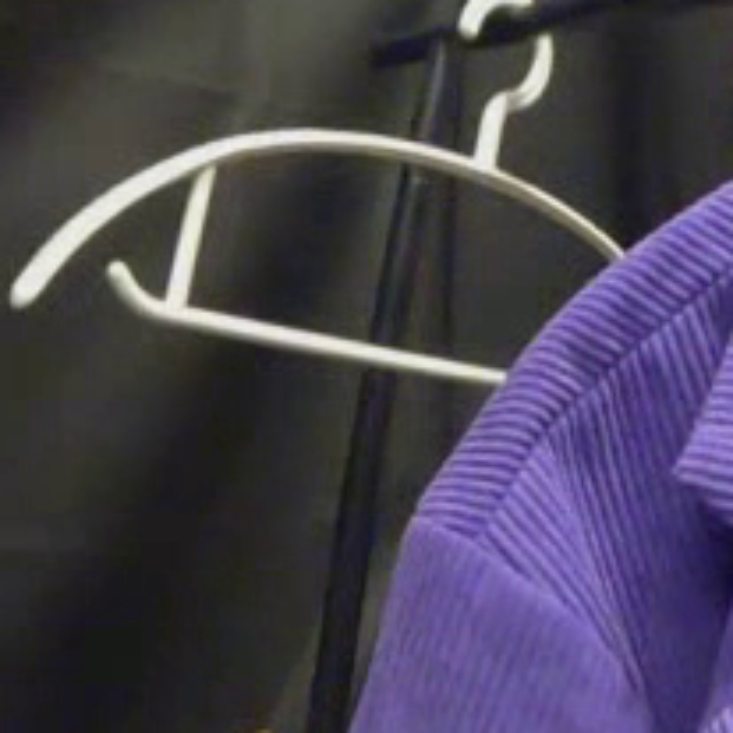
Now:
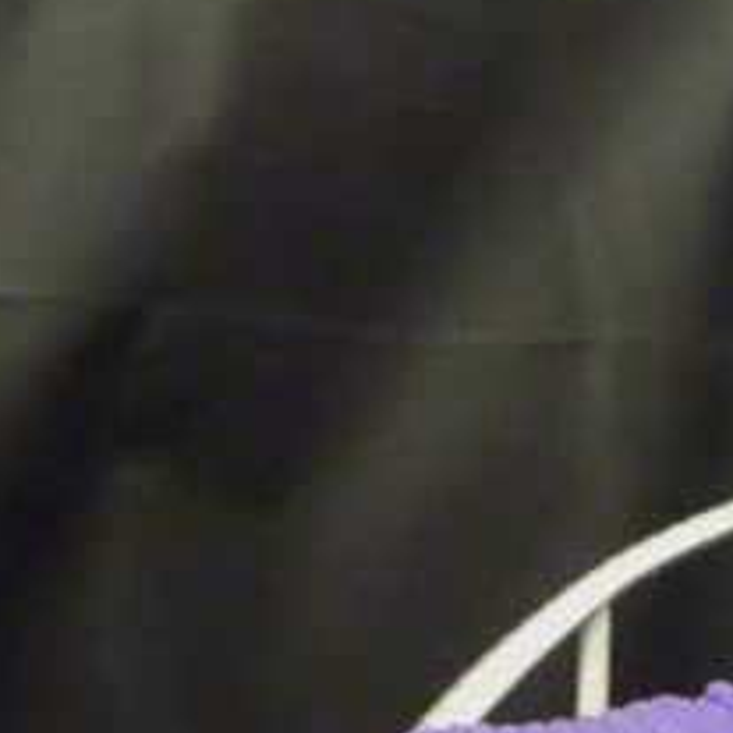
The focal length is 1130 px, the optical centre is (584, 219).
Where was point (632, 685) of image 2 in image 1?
[196, 392]
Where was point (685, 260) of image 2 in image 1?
[337, 55]
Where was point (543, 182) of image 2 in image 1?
out of view
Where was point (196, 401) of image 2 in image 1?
out of view
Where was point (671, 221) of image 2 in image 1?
[322, 22]
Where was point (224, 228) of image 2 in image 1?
out of view
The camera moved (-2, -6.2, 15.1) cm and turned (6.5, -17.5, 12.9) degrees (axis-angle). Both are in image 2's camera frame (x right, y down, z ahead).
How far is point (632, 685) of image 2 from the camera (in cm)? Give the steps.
Match in image 1: (196, 392)
Lens distortion: too large to triangulate
Estimated depth ≈ 63.6 cm
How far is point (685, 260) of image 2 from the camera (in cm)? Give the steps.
Match in image 1: (337, 55)
Lens distortion: too large to triangulate
Estimated depth ≈ 80.8 cm
